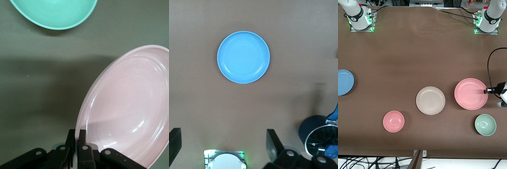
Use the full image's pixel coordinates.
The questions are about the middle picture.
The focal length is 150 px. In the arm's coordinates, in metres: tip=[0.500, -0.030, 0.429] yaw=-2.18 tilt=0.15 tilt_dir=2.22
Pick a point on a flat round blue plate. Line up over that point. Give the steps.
Flat round blue plate: pixel (244, 57)
Where the gripper would land: (235, 67)
Gap right in the image: about 0.033 m
Gap up in the image: about 0.042 m
Image right, in the arm's axes = (cos(yaw), sin(yaw)) = (cos(-2.18), sin(-2.18)) = (-0.572, -0.820)
Image up, in the arm's axes = (-sin(yaw), cos(yaw)) = (0.820, -0.572)
Move = gap right * image right + gap up * image up = 0.033 * (-0.572, -0.820) + 0.042 * (0.820, -0.572) = (0.016, -0.051) m
Goal = tip + move = (0.500, -0.030) + (0.016, -0.051) = (0.516, -0.081) m
Distance to move = sqrt(0.016^2 + (-0.051)^2) = 0.053 m
Already lined up (within 0.02 m)? 0.053 >= 0.02, so no
